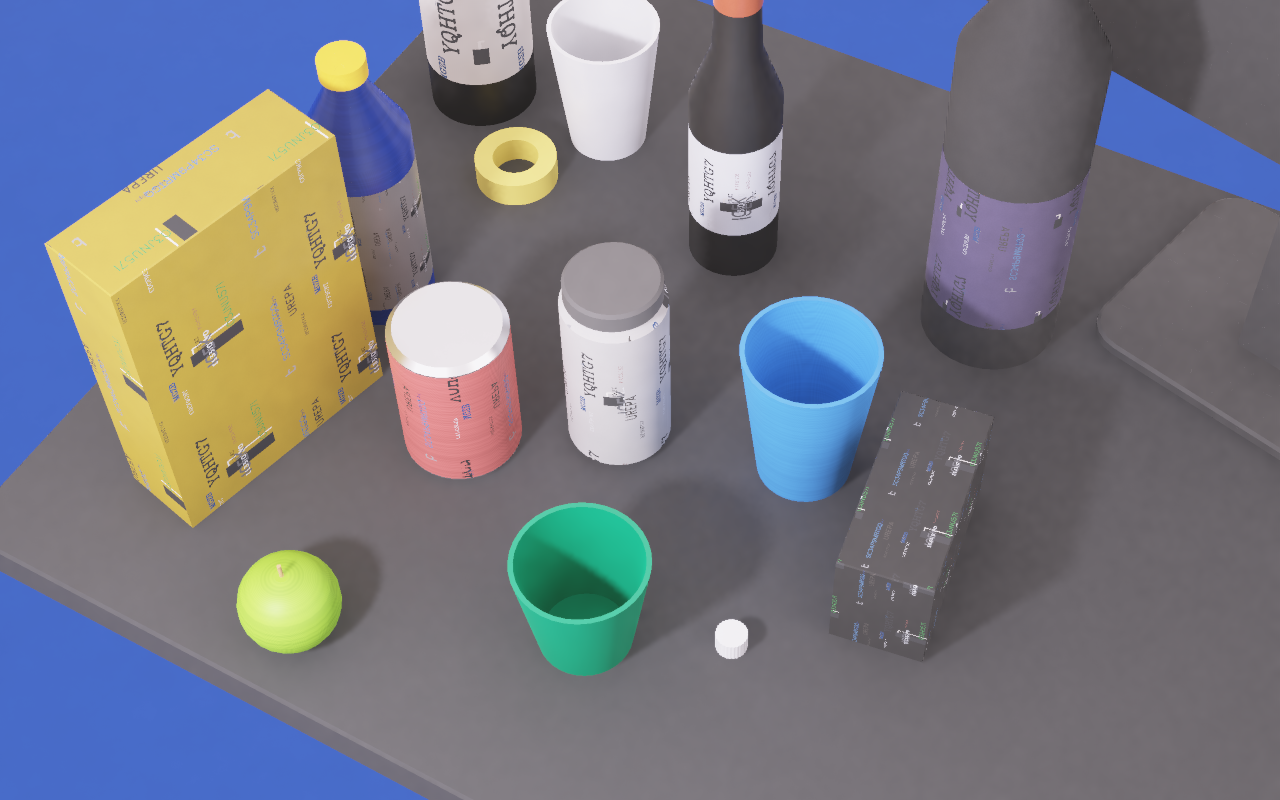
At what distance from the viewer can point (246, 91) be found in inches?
107.91

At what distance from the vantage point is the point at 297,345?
1204 millimetres

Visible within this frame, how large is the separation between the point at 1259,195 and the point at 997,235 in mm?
1519

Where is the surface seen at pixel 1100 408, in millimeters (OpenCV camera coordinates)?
(292, 5, 1266)

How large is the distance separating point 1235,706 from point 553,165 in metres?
0.576

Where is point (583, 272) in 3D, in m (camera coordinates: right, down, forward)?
(-0.033, -0.074, 1.153)

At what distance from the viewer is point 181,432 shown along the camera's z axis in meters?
1.163

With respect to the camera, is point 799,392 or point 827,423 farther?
point 799,392

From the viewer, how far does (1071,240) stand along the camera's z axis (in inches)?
48.04

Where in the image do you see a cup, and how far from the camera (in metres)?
(608, 87), 1.342 metres

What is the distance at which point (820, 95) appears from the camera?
1.445 m

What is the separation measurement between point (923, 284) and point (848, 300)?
5.2 cm

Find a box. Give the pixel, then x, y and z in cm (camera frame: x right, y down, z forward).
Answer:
[909, 526], at (15.1, 7.1, 112.2)

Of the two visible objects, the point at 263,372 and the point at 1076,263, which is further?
the point at 1076,263

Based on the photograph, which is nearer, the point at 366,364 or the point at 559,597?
the point at 559,597

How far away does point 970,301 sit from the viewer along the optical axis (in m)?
1.242

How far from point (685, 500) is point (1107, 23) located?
39.2 centimetres

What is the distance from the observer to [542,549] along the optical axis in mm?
1146

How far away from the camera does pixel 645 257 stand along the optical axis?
1.159 meters
